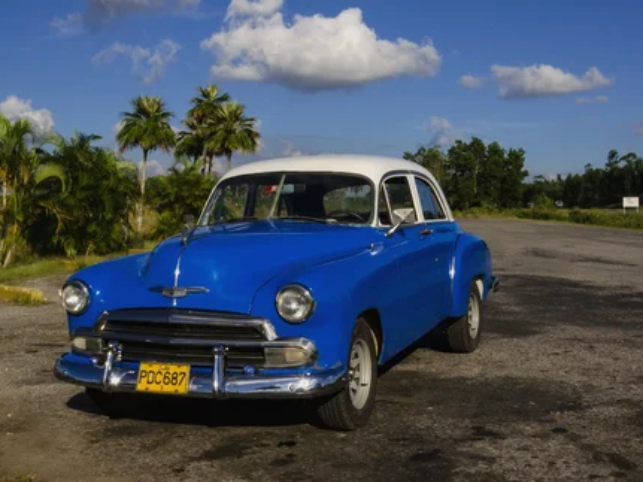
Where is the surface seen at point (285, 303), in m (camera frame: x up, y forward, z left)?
(-0.35, 4.55, 0.20)

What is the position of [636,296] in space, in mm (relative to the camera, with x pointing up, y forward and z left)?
(-771, 11646, -4405)

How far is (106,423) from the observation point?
210 inches

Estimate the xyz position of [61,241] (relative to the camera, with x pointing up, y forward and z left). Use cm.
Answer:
(0, 2081, 674)

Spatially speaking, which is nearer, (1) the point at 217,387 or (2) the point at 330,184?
(1) the point at 217,387

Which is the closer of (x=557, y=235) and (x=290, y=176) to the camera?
(x=290, y=176)

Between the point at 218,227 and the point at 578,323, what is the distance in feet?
16.8

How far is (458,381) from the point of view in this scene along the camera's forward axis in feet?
21.3

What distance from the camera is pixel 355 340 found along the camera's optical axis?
196 inches

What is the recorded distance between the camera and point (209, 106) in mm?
59038

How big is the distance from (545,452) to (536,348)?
3.26 meters

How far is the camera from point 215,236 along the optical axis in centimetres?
527

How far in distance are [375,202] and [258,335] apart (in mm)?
1914

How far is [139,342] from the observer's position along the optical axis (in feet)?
15.4

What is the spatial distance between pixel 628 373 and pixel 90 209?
1692cm

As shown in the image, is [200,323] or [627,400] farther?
[627,400]

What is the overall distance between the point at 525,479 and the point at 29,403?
138 inches

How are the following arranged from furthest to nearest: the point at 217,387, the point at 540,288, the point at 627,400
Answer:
the point at 540,288 > the point at 627,400 > the point at 217,387

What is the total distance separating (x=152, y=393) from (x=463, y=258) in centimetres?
346

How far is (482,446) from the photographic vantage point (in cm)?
478

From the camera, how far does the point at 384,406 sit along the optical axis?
5718mm

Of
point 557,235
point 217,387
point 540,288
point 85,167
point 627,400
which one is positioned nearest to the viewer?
point 217,387

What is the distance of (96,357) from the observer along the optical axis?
4.85 metres
